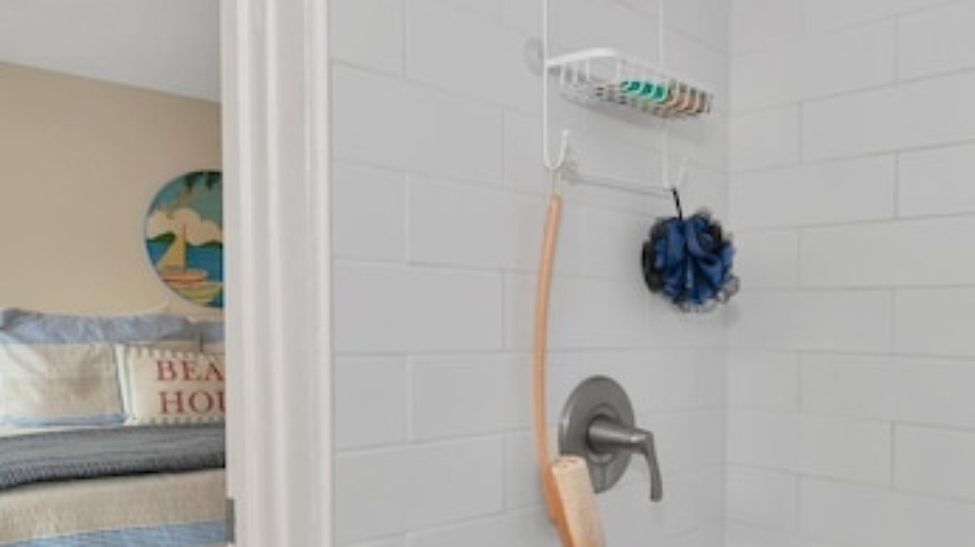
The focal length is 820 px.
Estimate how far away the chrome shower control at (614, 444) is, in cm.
118.3
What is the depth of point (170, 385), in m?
2.877
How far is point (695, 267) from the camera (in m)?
1.249
